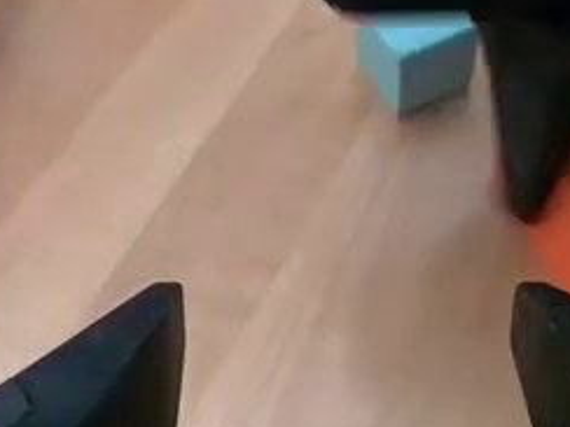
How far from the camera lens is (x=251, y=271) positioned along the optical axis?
9.31 inches

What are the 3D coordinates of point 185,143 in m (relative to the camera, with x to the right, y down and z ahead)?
(-0.035, -0.025, 0.266)

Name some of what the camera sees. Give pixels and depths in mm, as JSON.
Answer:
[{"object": "light blue cube", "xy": [419, 57], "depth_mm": 241}]

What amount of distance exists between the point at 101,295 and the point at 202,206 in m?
0.04

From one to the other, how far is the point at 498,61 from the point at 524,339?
0.11 m

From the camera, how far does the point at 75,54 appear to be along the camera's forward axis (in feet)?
0.97

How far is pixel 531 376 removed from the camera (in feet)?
0.32

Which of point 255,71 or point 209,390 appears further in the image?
point 255,71

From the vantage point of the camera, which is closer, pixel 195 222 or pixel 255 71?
pixel 195 222

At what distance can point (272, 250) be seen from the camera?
0.24 metres

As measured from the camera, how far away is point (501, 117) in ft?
0.67

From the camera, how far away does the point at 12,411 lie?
2.70 inches

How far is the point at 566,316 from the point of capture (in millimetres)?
91

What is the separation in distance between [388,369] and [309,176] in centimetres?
7.1

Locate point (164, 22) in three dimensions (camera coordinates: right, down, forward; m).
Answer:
(-0.048, -0.076, 0.299)

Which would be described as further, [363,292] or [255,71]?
[255,71]

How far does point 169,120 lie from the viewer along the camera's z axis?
27.2 centimetres

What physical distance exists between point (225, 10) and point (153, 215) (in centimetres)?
9.7
